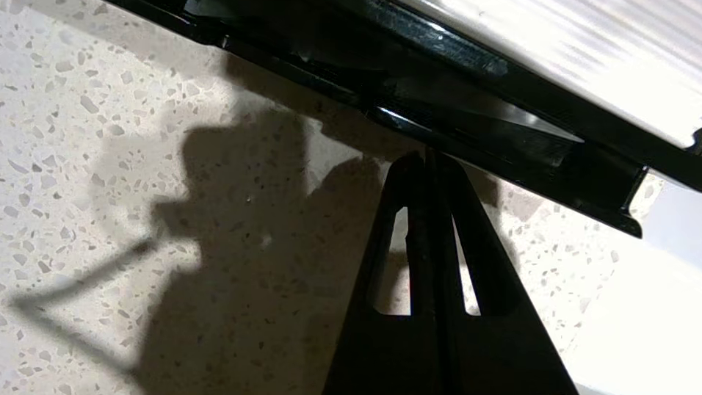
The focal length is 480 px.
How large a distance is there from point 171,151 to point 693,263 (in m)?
0.38

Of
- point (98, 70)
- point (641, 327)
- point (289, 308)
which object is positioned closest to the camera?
point (98, 70)

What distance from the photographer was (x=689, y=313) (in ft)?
1.16

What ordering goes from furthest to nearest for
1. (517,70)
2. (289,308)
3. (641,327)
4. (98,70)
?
1. (641,327)
2. (289,308)
3. (98,70)
4. (517,70)

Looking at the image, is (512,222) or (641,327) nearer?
(512,222)

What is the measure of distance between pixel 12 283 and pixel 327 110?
0.441 feet

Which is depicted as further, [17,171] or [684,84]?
[17,171]

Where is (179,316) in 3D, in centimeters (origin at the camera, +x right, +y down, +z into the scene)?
(-6.7, 4.7, 19.3)

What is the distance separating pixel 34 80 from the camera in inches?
6.77

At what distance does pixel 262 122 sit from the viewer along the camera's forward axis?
0.18 metres

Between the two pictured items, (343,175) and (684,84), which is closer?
(684,84)

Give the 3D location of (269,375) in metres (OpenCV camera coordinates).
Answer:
(-0.033, 0.073, 0.200)

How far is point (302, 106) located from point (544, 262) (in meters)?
0.12

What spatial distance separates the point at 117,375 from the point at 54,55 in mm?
123

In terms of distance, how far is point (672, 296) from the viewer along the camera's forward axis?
1.153 ft

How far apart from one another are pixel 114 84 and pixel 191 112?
1.07 inches

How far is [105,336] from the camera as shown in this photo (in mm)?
194

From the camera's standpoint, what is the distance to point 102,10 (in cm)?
16.7

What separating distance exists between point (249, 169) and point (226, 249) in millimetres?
33

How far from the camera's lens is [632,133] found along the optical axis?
10.9 centimetres

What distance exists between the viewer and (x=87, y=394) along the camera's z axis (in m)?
0.20

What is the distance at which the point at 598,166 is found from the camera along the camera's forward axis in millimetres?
131

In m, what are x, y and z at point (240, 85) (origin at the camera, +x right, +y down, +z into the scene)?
(-0.039, -0.040, 0.174)
